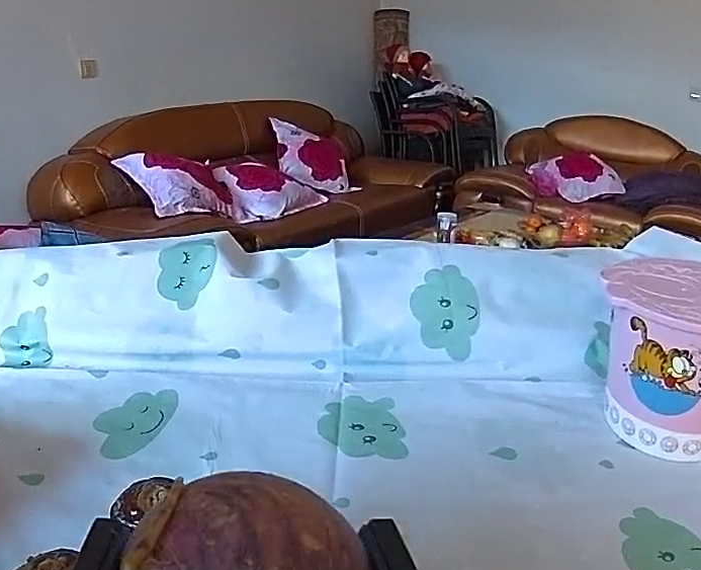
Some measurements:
Judging by eye, point column 148, row 161 is 236 cm from the camera.
The 3D distance between point column 431, row 355 and point column 37, row 417 comes to 24 cm.
The 3D distance between point column 148, row 161 and point column 224, row 501 comes to 245 cm.
In camera coordinates, point column 550, row 145 has a depth of 360 cm.
Depth-wise, of point column 431, row 355 and point column 37, row 417, the nearer is point column 37, row 417.
The vector from point column 311, row 365 to point column 550, row 145 has a length of 358 cm.
When point column 311, row 365 and point column 507, row 77 are compared by camera distance, the farther is point column 507, row 77.
